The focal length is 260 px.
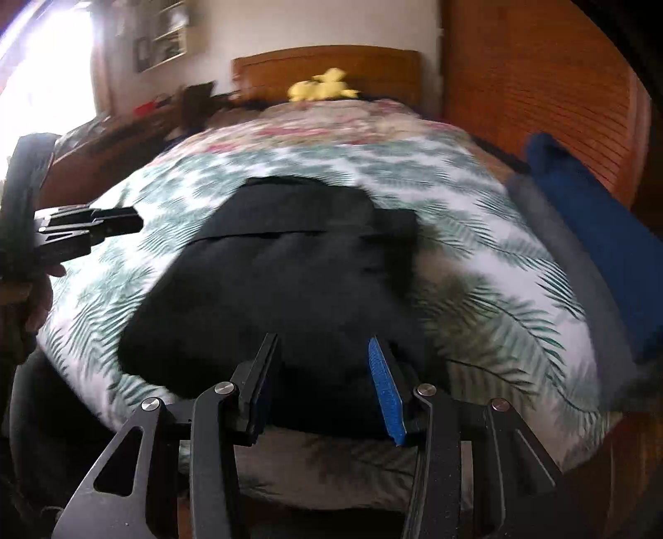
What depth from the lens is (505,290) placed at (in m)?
0.22

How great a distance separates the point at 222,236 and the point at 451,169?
1.580ft

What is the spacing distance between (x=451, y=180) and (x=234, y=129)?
3.804 ft

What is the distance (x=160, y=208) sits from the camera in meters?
0.47

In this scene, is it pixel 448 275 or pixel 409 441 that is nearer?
pixel 409 441

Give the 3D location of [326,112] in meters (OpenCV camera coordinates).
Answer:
(0.014, -0.948, 1.279)

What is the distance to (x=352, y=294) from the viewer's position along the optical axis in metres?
0.17

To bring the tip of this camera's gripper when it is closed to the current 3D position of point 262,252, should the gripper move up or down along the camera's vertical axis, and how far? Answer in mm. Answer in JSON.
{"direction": "up", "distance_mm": 55}

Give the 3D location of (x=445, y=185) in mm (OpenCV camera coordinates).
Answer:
(233, -171, 427)

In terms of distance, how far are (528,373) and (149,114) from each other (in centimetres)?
222.8

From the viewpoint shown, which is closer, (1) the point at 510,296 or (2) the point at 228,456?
(2) the point at 228,456

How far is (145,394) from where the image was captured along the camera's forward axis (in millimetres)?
167

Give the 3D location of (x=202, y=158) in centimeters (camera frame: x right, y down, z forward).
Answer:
(-40.8, -39.0, 72.3)

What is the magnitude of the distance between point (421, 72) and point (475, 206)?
1787 millimetres

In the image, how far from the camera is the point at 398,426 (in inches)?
2.60

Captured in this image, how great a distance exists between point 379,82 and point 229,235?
74.35 inches

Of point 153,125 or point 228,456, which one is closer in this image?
point 228,456

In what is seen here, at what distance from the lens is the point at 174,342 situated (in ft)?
0.51

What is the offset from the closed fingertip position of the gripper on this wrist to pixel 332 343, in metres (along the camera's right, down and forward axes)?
(0.004, 0.005, 0.020)

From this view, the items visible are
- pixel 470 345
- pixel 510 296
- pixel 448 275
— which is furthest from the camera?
pixel 448 275

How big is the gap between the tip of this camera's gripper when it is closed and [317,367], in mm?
22

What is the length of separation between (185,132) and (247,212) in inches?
55.87

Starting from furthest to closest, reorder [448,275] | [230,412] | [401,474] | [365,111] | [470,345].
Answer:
[365,111] → [448,275] → [470,345] → [401,474] → [230,412]

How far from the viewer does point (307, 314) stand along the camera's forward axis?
0.538 ft

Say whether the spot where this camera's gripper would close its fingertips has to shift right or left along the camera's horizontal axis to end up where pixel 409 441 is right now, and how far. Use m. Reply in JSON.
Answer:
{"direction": "right", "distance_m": 0.025}

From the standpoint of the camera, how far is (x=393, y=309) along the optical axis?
15.8 centimetres

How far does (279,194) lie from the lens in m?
0.28
